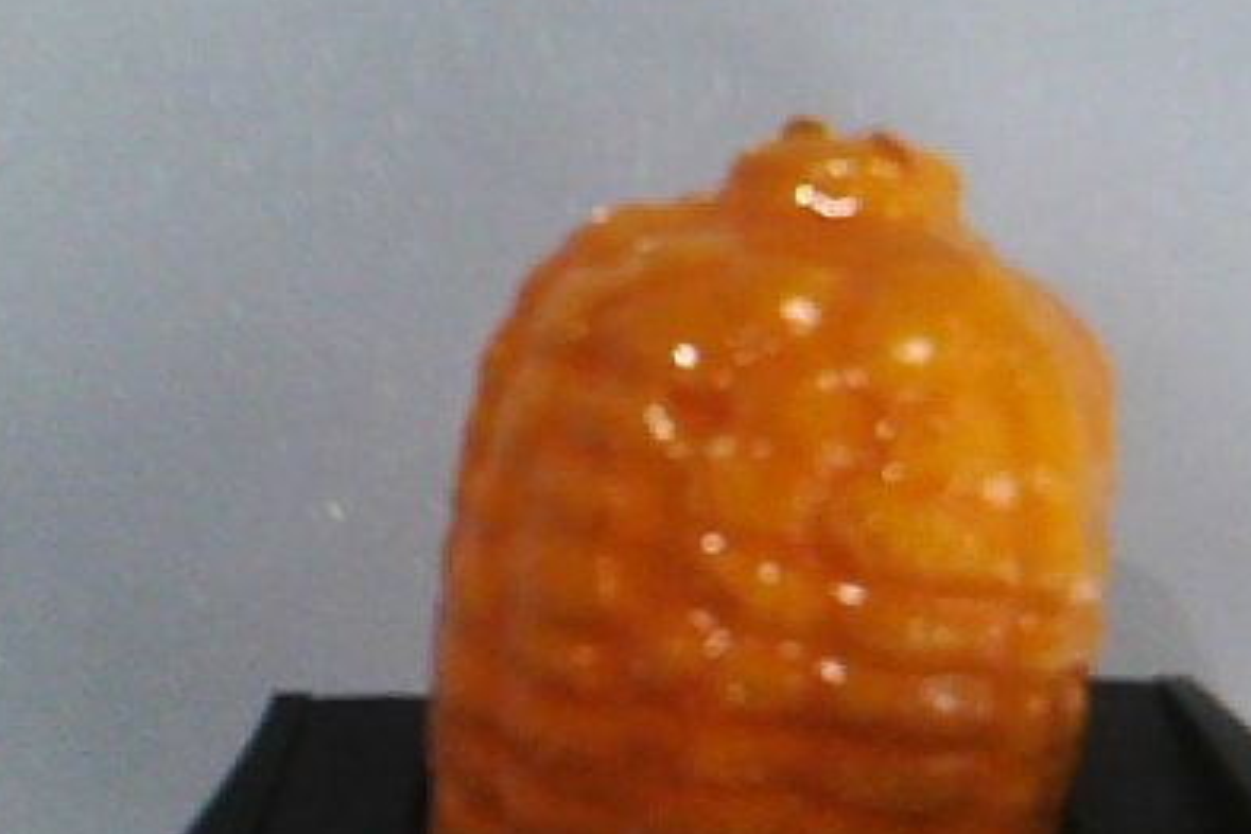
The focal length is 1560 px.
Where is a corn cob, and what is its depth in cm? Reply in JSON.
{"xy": [778, 555], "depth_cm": 8.4}
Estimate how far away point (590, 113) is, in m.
0.154
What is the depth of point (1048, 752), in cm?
9.2
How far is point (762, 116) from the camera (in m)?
0.153
